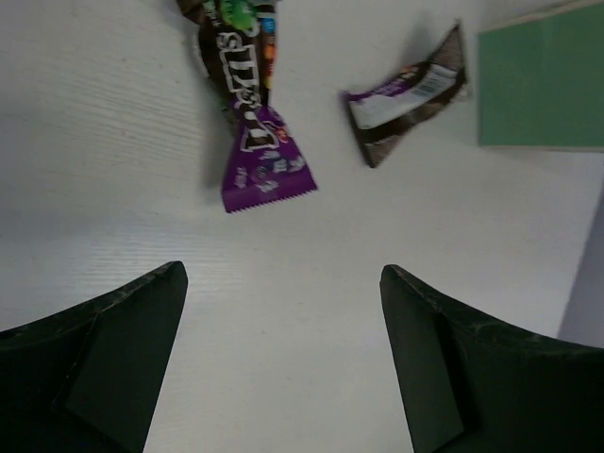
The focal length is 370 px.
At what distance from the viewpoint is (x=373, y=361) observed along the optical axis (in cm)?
36.5

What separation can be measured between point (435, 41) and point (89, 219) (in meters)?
0.302

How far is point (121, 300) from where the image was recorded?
0.102 metres

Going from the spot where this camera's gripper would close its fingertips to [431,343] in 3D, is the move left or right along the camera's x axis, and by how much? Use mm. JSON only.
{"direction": "right", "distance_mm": 40}

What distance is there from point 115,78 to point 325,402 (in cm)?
30.6

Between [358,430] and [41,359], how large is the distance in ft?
1.235

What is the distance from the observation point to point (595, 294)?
0.611 m

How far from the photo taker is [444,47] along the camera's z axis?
27.3 centimetres

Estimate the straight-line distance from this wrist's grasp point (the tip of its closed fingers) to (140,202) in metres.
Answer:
0.112

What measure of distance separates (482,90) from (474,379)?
1.173 ft

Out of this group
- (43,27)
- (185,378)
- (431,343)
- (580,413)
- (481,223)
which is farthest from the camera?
(481,223)

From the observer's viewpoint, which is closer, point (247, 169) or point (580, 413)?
point (580, 413)

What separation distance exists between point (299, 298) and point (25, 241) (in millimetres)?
185

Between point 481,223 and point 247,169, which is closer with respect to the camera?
point 247,169

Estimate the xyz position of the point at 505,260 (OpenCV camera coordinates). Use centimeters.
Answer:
(26.5, 3.8, 46.3)

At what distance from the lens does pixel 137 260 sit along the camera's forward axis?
22.2 cm

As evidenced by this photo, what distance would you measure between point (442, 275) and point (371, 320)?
4.10 inches

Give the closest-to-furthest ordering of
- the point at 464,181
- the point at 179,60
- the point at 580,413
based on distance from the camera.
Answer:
the point at 580,413 → the point at 179,60 → the point at 464,181

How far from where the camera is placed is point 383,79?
0.959ft

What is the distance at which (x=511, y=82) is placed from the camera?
330mm

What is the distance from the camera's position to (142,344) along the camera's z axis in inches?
4.39

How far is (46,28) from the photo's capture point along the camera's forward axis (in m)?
0.175

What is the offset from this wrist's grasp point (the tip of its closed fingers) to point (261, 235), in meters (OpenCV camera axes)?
(-0.018, -0.013, 0.115)

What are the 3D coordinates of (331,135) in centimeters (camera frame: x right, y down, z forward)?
(2.8, -7.1, 27.7)

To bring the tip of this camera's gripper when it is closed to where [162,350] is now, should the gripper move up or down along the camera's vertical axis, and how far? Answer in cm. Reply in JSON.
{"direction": "down", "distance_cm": 2.5}

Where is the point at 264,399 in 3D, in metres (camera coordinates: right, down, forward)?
(-0.025, 0.138, 0.300)

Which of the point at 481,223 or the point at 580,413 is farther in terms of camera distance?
the point at 481,223
